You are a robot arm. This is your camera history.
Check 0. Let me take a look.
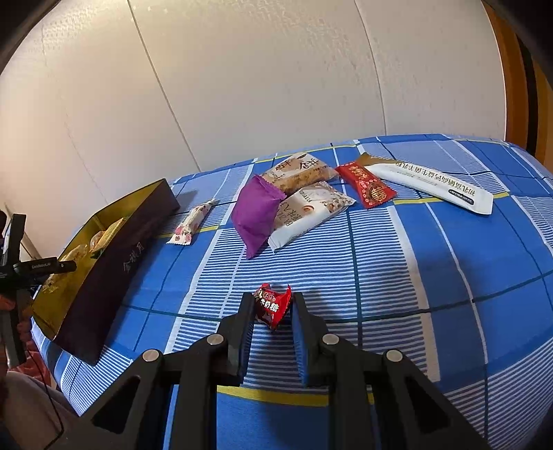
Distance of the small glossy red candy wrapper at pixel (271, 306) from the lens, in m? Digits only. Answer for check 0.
0.118
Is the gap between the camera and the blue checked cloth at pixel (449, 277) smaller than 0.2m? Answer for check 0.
yes
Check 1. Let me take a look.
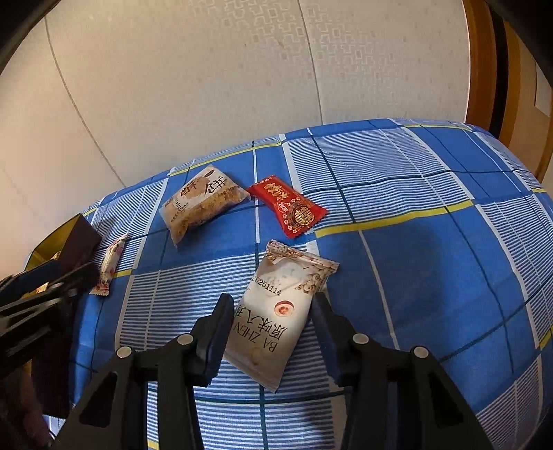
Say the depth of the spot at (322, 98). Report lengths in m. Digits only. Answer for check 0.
0.298
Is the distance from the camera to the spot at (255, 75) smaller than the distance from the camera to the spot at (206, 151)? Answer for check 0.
yes
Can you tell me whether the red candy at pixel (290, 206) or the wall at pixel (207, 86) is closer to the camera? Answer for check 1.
red candy
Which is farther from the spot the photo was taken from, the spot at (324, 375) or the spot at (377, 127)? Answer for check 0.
spot at (377, 127)
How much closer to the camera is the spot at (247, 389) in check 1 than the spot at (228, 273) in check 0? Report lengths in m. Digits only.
0.071
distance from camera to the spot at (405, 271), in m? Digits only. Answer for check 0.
0.121
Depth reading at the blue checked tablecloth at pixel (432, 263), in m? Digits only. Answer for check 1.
0.118
